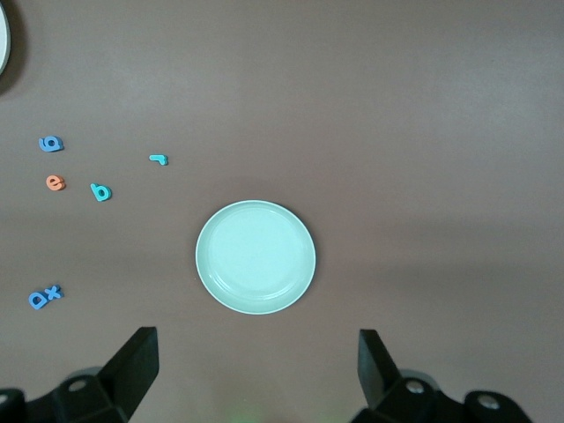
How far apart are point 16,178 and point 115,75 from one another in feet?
0.831

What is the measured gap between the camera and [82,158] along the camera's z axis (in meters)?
0.565

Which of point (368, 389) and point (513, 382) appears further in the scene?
point (513, 382)

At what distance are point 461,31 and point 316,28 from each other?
21.2 centimetres

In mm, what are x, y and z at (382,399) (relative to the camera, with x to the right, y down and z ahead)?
(30, 58, 104)

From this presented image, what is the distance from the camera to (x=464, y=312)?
0.587 meters

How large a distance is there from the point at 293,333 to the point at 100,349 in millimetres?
367

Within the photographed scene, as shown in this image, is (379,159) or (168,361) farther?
(168,361)

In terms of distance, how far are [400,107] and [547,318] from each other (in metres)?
0.444

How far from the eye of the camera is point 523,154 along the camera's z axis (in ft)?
1.733

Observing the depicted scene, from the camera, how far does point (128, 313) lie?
24.41 inches

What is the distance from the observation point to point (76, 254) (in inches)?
23.68

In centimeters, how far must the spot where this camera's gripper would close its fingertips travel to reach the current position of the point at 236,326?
47.9

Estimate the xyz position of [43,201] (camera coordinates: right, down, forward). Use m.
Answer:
(-0.416, -0.020, 0.584)

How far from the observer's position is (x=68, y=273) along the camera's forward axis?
0.610 metres

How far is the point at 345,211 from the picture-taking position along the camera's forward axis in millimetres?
561

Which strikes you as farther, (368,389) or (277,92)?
(277,92)

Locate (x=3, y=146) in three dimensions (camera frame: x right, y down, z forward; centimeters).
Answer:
(-47.2, -11.1, 56.8)

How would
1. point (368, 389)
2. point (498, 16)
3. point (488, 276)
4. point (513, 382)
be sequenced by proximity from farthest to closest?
point (513, 382) → point (488, 276) → point (498, 16) → point (368, 389)

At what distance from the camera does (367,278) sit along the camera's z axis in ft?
1.913

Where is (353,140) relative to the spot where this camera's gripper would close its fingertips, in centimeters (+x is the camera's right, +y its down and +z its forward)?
(12.0, -17.4, 37.3)

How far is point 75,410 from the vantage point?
9.5cm

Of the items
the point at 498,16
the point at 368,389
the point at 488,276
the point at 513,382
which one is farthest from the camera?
the point at 513,382

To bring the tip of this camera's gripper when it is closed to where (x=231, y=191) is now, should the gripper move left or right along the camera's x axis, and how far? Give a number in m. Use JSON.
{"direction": "left", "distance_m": 0.076}

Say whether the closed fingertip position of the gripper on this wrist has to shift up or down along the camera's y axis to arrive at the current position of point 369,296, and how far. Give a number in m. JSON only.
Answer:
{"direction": "down", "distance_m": 0.085}

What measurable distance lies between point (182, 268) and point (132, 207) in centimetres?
13.4

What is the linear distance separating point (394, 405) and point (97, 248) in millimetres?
617
